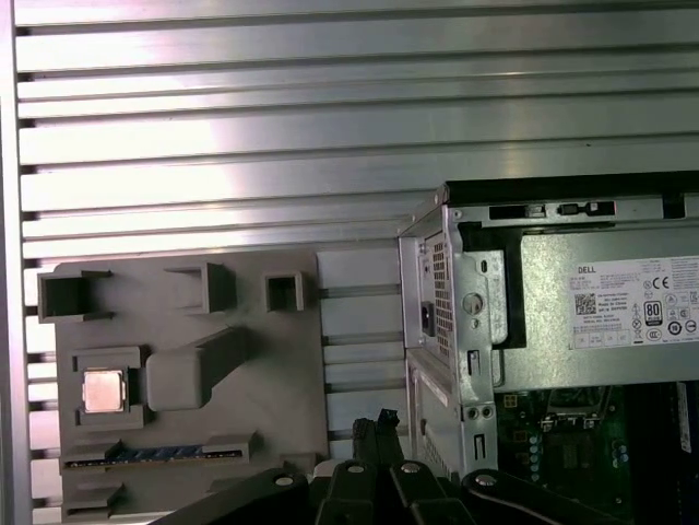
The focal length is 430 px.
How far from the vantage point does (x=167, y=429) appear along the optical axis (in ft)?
1.167

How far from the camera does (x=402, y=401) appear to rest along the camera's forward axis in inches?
14.42

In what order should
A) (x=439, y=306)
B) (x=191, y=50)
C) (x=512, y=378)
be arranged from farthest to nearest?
1. (x=191, y=50)
2. (x=439, y=306)
3. (x=512, y=378)

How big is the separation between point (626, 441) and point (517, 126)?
0.914 feet

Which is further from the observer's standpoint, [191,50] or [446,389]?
[191,50]

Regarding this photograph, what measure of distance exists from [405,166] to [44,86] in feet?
1.051

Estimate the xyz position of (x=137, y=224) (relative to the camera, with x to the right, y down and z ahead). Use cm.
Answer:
(-18.0, -3.7, 36.9)

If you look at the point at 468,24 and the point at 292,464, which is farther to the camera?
the point at 468,24

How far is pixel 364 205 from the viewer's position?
37.1 cm

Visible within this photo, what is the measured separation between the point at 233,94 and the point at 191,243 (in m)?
0.133

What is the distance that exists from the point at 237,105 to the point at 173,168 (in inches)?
3.07

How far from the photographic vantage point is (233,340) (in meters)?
0.327

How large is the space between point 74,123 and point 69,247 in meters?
0.108

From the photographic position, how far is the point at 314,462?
13.86 inches

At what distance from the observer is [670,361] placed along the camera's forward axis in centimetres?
21.2

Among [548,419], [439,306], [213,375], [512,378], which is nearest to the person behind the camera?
[512,378]

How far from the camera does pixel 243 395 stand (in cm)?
35.9

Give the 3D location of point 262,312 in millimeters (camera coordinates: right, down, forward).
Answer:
(-71, 36, 361)

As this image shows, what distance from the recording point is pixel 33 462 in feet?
1.178

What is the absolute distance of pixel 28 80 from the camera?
1.216ft

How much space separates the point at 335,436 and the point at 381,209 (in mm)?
196

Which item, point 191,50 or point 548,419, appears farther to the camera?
point 191,50

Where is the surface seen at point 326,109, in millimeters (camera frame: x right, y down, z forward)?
(-19, -137, 374)
